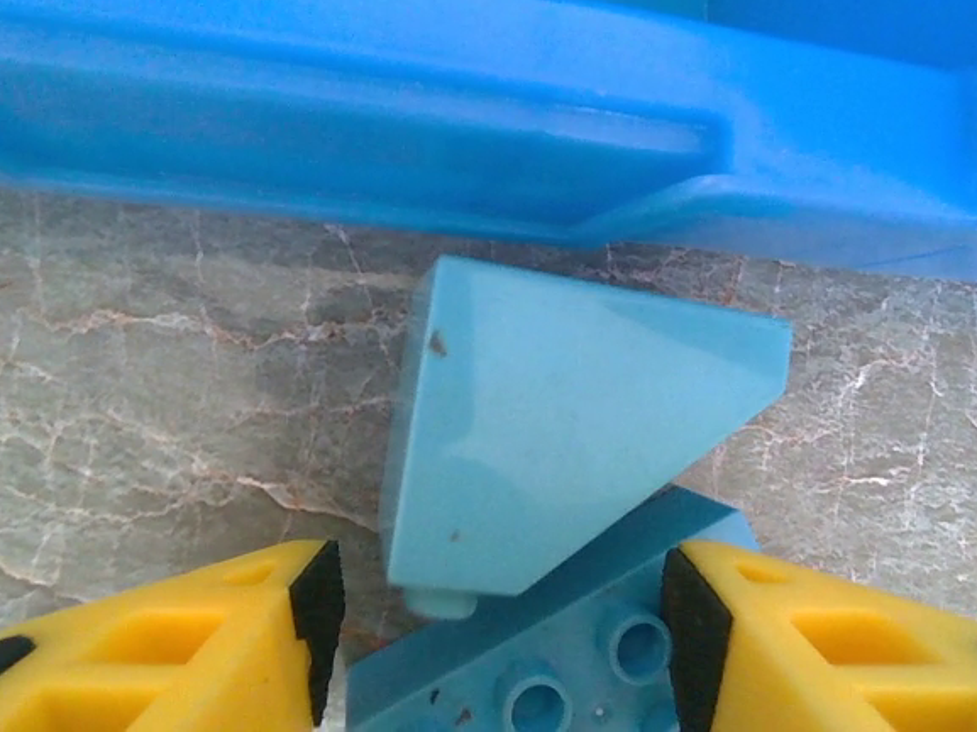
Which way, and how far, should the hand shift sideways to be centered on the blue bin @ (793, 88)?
Something like 2.7 cm to the right.
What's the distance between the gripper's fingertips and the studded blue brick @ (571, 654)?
It measures 1.4 cm.
